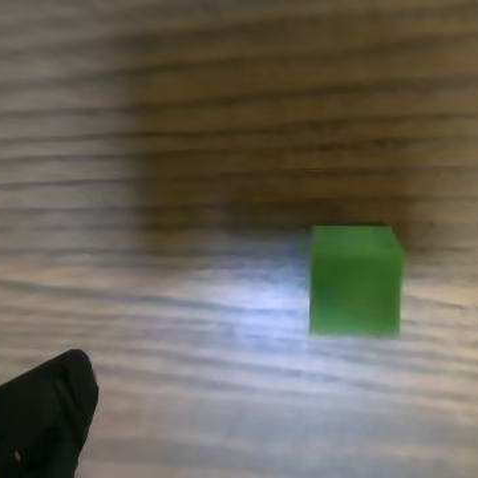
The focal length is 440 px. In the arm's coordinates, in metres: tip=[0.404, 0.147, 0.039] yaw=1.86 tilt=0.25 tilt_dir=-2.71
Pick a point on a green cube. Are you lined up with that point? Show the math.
Green cube: at (355, 282)
Going straight down, the gripper lands at: (309, 322)
Offset right in the picture ≈ 0.013 m
Offset up in the picture ≈ 0.013 m
Picture right, in the arm's axes = (cos(yaw), sin(yaw)) = (cos(1.86), sin(1.86)) = (-0.285, 0.958)
Picture up, in the arm's axes = (-sin(yaw), cos(yaw)) = (-0.958, -0.285)
Move = offset right * picture right + offset up * picture up = 0.013 * (-0.285, 0.958) + 0.013 * (-0.958, -0.285) = (-0.016, 0.009) m
Target = tip + move = (0.404, 0.147) + (-0.016, 0.009) = (0.388, 0.156) m
Distance to move = sqrt((-0.016)^2 + 0.009^2) = 0.018 m
Lined up (within 0.02 m)? 0.018 < 0.02, so yes
